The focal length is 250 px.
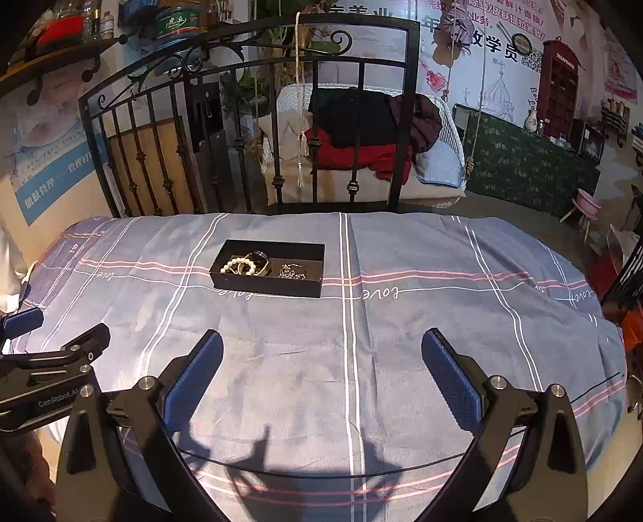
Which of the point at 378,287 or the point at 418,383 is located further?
the point at 378,287

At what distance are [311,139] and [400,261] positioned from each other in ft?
1.32

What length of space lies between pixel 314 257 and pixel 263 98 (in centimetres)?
188.8

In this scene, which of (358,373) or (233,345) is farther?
(233,345)

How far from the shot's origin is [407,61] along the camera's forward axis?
425 millimetres

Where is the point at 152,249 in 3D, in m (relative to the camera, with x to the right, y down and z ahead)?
(-0.397, -0.024, 0.487)

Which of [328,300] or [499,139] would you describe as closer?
[328,300]

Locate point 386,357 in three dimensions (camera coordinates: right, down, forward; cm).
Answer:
(9.3, 13.8, 32.1)

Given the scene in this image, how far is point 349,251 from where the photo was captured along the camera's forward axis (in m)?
0.50

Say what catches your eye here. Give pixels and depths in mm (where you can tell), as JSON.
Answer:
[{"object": "pearl bracelet", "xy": [240, 265]}, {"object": "iron railing", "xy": [240, 142], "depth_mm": 642}, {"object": "checked cloth", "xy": [402, 341], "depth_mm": 339}, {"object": "black tray", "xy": [268, 272]}]

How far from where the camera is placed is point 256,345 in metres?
0.34

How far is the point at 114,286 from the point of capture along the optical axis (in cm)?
40.0

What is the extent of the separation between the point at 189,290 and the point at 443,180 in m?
1.17

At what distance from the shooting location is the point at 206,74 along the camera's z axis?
500 mm

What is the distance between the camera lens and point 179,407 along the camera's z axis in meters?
0.06

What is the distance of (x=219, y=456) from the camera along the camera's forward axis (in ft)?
0.67

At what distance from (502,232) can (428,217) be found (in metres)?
0.21

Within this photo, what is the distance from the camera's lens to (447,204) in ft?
3.86
